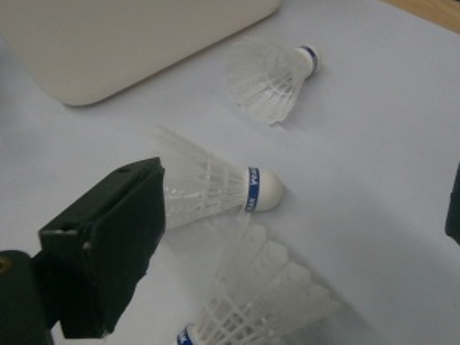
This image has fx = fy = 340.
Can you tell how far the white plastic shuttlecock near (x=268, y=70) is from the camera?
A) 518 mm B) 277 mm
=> B
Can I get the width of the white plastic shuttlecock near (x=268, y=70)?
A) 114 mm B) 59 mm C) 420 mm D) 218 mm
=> B
